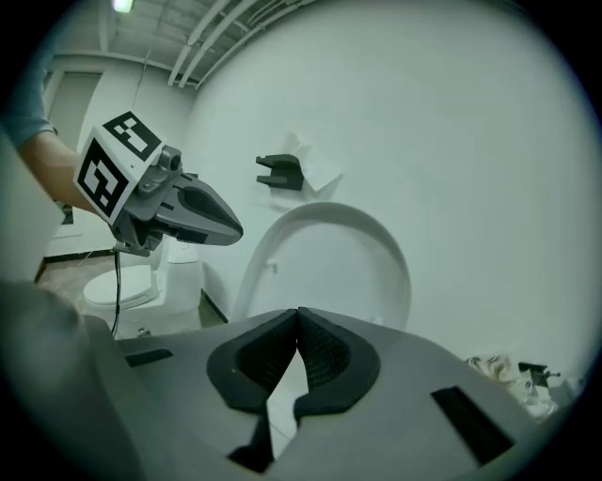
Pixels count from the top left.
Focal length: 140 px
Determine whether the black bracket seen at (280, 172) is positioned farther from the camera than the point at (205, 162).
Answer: no
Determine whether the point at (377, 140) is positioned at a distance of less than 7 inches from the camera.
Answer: no
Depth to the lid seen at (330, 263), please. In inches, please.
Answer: 10.8 inches
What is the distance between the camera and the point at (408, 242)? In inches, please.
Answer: 12.5 inches
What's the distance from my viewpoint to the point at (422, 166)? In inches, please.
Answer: 10.8 inches
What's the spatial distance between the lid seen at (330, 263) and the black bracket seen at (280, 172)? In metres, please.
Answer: 0.410 metres
